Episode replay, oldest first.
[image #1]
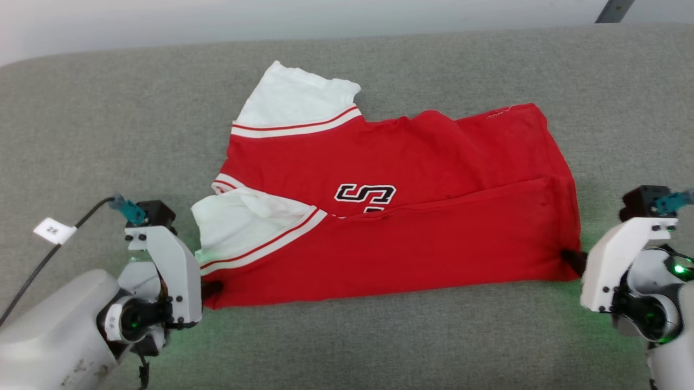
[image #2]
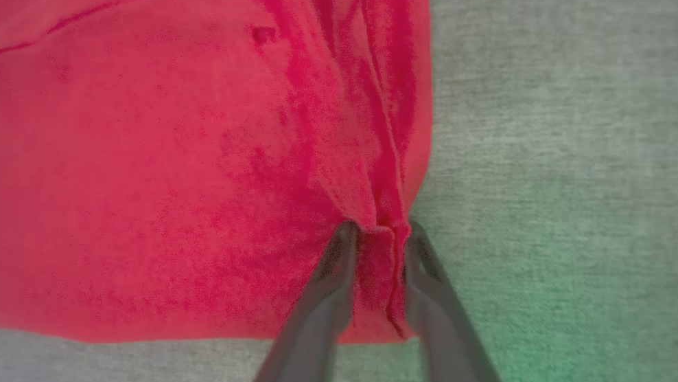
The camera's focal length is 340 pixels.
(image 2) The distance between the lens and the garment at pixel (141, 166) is 4.4 inches.
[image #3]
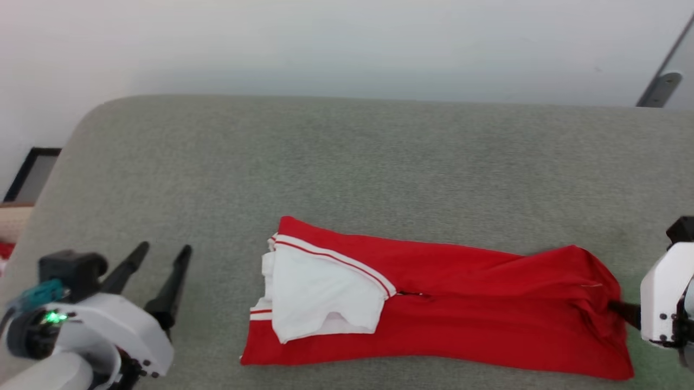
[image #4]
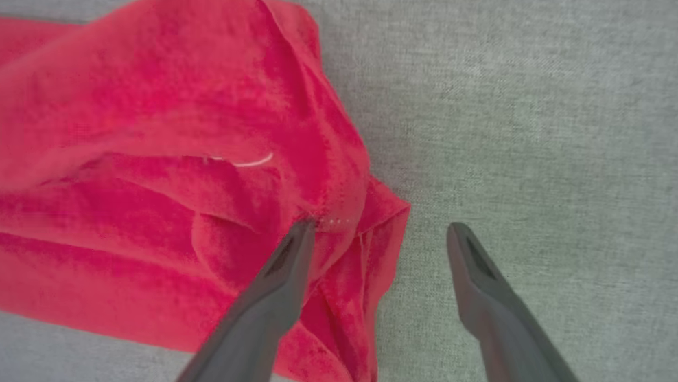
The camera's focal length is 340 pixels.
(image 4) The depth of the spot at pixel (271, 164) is 4.4 inches.
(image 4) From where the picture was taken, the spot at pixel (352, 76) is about 4.9 inches away.
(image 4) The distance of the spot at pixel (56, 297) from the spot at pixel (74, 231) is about 1.6 inches.
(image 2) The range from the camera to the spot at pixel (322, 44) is 3.6 inches.
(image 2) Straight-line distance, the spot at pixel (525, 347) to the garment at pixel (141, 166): 4.9 inches.
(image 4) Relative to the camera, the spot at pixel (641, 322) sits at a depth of 4.7 inches.
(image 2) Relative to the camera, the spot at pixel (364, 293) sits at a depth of 3.7 inches.
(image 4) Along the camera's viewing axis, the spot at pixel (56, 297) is 6.3 inches out.
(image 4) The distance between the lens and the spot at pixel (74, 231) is 5.6 inches.
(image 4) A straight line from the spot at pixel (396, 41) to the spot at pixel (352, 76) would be 0.8 inches long.
